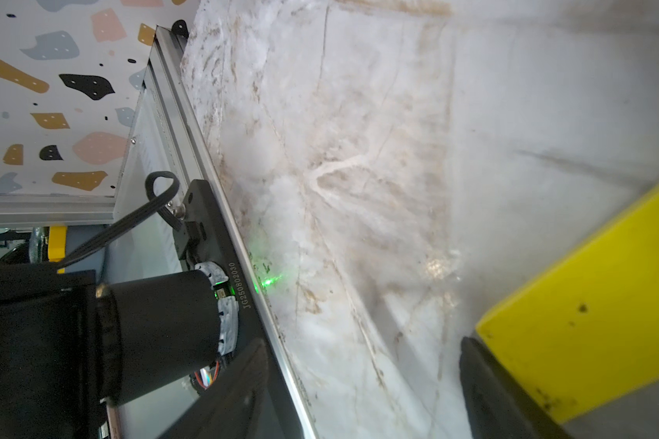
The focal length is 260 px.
Please give the horizontal and the vertical move that line up the jaws with the yellow block @ (x=635, y=308). Roughly is fine.
=> 7 centimeters right / 4 centimeters up.
